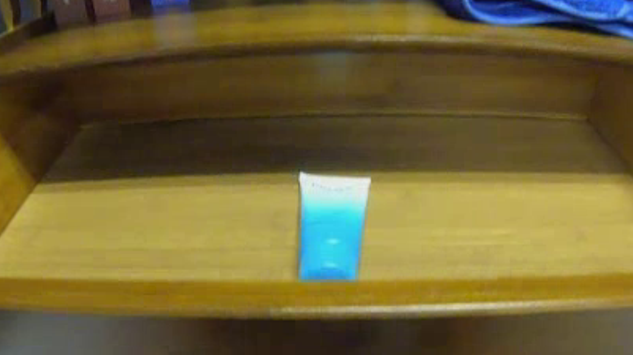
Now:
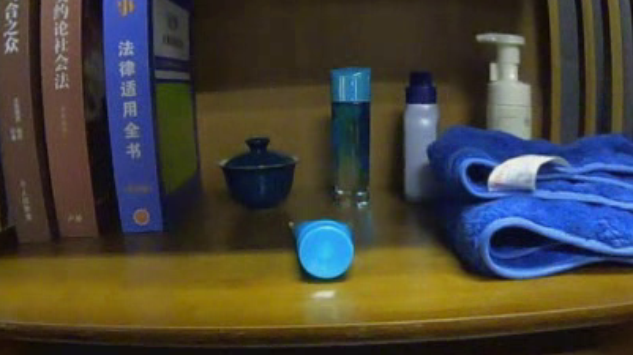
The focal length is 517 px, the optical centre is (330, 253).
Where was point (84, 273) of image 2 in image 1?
[121, 30]
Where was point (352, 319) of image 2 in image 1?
[353, 35]
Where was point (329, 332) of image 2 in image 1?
[332, 43]
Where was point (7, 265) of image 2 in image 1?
[50, 37]
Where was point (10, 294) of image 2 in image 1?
[57, 51]
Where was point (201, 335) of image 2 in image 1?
[227, 51]
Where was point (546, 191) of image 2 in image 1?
out of view
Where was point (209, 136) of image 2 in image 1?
out of view
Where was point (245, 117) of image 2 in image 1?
out of view
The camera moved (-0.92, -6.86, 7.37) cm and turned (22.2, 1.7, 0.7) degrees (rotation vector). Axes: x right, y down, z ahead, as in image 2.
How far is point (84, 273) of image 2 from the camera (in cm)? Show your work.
In image 1: (121, 30)
Lens distortion: too large to triangulate
Estimated depth ≈ 32.9 cm
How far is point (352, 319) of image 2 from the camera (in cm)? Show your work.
In image 1: (353, 35)
Lens distortion: too large to triangulate
Estimated depth ≈ 26.1 cm
